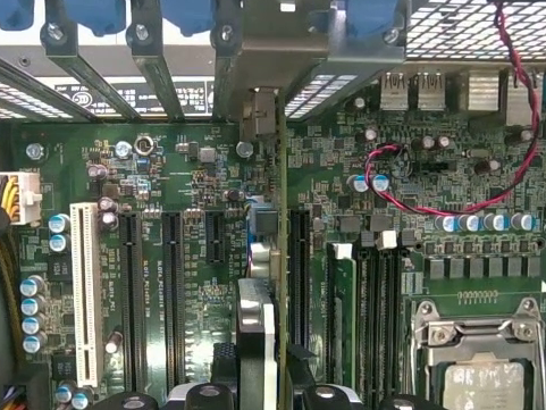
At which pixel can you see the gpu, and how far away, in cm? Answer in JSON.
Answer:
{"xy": [255, 336], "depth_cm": 12.5}

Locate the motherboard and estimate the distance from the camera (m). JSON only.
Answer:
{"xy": [160, 166], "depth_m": 0.214}

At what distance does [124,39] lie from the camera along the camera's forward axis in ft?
0.348

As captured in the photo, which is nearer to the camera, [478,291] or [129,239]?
[129,239]

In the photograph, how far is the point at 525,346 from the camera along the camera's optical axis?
24.0cm

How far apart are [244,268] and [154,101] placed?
9.2 centimetres

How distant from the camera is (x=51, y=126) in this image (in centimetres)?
20.6

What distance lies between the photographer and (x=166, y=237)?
0.215 metres

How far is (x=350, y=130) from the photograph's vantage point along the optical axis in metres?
0.225

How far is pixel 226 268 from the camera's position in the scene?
8.67 inches

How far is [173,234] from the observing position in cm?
21.5

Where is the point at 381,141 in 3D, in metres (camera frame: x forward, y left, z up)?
(0.226, -0.053, 0.031)

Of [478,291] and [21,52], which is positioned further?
[478,291]

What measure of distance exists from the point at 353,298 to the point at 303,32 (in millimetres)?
137

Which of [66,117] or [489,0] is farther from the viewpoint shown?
[66,117]

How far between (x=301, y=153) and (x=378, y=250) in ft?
0.195

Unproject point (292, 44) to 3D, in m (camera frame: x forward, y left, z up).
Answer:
(0.109, -0.005, 0.039)

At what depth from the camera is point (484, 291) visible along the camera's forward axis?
238 mm

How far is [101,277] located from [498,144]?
0.210m
